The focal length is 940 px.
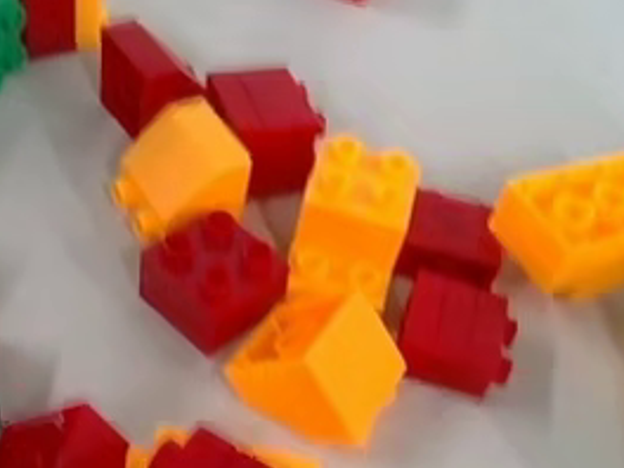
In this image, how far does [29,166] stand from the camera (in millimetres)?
298

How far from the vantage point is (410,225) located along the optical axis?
0.28m

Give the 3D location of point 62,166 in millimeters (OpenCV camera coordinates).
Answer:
(-80, -21, 301)

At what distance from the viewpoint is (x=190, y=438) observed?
184mm

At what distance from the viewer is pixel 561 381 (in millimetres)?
273

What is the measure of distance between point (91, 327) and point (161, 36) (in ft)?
0.52

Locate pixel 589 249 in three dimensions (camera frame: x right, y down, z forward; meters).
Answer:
(0.081, 0.005, 0.276)

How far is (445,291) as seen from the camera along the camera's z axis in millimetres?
266

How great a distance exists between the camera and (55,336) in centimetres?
25.0

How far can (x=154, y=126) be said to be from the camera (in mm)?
279

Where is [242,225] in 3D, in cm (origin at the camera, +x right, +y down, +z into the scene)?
(-2.2, -0.2, 29.1)

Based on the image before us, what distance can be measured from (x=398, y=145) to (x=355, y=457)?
138mm

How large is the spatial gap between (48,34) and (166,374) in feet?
0.48

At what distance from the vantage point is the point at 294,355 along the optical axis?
0.23 metres

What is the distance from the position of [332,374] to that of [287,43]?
193mm

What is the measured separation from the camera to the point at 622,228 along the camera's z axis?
11.19 inches

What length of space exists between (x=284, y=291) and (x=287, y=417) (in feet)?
0.13
